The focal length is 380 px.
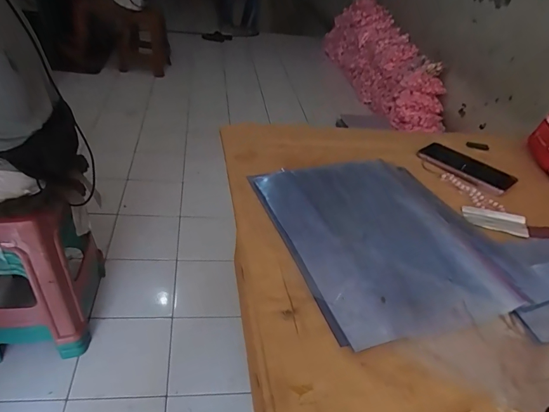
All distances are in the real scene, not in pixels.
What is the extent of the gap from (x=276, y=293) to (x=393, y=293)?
5.14 inches

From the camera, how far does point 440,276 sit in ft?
1.529

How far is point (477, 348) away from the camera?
402mm

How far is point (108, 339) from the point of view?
4.162 ft

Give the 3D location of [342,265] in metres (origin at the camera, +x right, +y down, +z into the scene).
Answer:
(0.081, 0.072, 0.457)

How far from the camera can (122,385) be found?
1.158 m

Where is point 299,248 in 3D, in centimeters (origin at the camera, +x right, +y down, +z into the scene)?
(3.1, 5.4, 48.0)

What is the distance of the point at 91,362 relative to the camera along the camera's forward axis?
1.192m

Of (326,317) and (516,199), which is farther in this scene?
(516,199)

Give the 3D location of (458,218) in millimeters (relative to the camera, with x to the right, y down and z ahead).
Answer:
(275, 21, 588)

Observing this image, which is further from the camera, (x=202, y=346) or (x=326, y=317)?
(x=202, y=346)

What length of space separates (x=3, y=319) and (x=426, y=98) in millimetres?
2526

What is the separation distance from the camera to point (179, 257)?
1658 millimetres

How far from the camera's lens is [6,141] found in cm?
82.6

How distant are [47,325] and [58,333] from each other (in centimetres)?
4.4

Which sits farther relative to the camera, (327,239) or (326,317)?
(327,239)

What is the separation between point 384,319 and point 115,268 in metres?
1.335

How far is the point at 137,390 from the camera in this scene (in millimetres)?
1153

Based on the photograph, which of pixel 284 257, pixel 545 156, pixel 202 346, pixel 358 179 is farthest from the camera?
pixel 202 346

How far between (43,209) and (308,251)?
31.35 inches

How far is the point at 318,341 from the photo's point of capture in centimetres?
38.2

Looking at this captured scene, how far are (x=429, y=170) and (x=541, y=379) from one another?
0.385 meters

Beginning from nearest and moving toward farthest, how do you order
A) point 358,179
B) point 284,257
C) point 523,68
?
point 284,257
point 358,179
point 523,68
